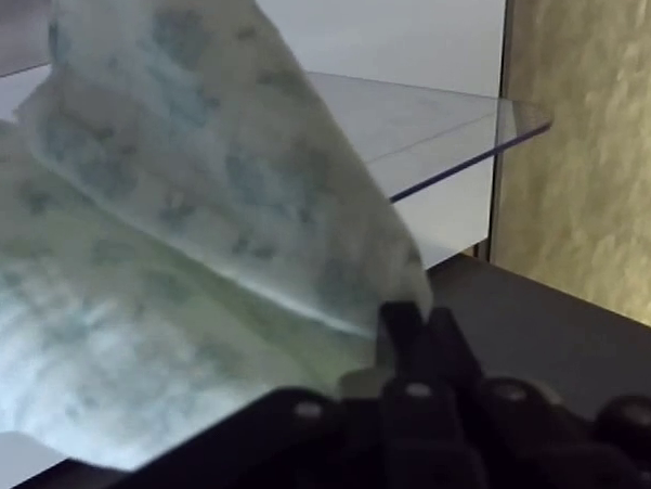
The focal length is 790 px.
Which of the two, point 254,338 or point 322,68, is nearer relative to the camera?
point 254,338

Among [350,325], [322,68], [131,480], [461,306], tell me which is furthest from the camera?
[461,306]

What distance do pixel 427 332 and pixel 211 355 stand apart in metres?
0.051

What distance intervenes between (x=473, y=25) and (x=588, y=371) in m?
0.418

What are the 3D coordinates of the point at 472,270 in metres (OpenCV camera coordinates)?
(0.193, 0.035, 1.066)

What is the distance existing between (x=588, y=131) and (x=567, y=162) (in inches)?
5.71

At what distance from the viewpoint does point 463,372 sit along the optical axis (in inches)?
5.47

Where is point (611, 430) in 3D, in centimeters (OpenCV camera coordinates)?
(4.3, 2.8, 12.3)

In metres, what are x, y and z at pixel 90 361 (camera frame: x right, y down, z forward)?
(-0.054, 0.027, 0.178)

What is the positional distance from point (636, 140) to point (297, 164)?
322.3 centimetres

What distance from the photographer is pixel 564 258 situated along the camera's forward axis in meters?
3.045

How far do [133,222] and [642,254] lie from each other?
3639mm

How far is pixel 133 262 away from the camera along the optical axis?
0.188 m

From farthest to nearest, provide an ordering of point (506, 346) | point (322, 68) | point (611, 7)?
1. point (611, 7)
2. point (506, 346)
3. point (322, 68)

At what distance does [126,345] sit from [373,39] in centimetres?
71.1

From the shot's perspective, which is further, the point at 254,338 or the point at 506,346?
the point at 506,346

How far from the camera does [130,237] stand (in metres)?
0.193

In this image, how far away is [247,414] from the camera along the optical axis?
0.118 m

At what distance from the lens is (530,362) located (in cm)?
88.4

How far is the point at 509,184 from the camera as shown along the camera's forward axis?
2618 mm

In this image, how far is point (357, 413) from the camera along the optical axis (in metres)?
0.129

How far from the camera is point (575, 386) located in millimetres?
841

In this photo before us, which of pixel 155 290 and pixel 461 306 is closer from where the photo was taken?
pixel 155 290
